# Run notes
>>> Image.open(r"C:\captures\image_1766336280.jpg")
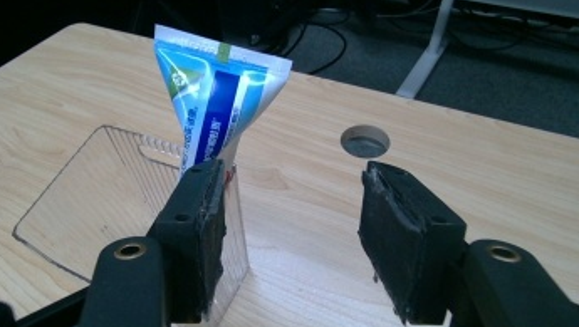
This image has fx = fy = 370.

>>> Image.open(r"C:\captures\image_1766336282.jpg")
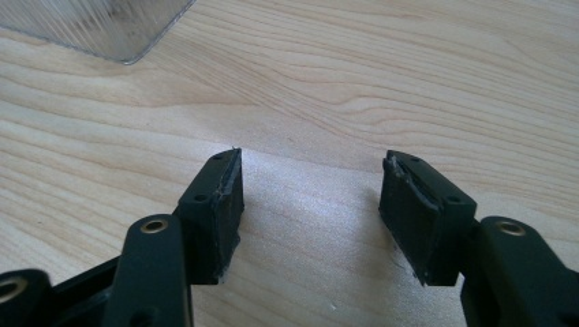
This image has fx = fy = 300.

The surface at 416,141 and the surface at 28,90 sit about 17.4 centimetres from each other.
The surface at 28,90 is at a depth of 13.6 centimetres.
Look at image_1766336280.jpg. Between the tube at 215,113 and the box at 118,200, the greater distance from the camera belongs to the box.
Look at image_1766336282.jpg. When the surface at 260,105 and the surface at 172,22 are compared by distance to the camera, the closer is the surface at 260,105.
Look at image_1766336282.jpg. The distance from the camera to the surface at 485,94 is 13.5 centimetres.
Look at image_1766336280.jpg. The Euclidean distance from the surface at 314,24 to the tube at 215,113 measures 178.1 centimetres.
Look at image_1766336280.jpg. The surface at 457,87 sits 142.6 centimetres from the camera.
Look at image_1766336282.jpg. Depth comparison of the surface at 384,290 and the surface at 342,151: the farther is the surface at 342,151.
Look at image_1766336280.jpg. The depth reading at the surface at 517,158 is 35.8 centimetres.
